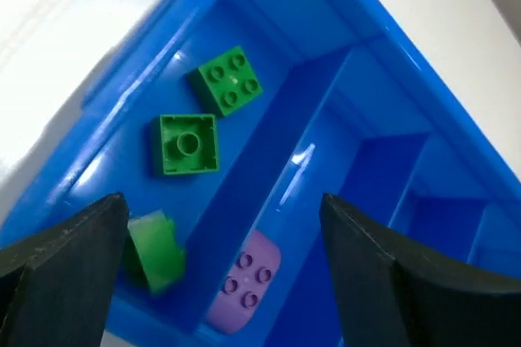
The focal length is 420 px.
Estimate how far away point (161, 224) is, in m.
0.197
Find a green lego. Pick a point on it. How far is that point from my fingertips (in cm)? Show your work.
Where the fingertips would meet: pixel (221, 203), depth ≈ 14.9 cm
Green lego: pixel (226, 83), depth ≈ 23.5 cm
Ahead = object depth - fingertip depth = 23.5 - 14.9 = 8.6 cm
Right of the fingertips ≈ -0.1 cm
Down from the fingertips ≈ -5.7 cm
Straight-line distance = √(ahead² + right² + down²) = √(8.6² + (-0.1)² + (-5.7)²) = 10.3 cm
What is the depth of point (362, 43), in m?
0.235
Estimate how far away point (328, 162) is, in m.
0.296
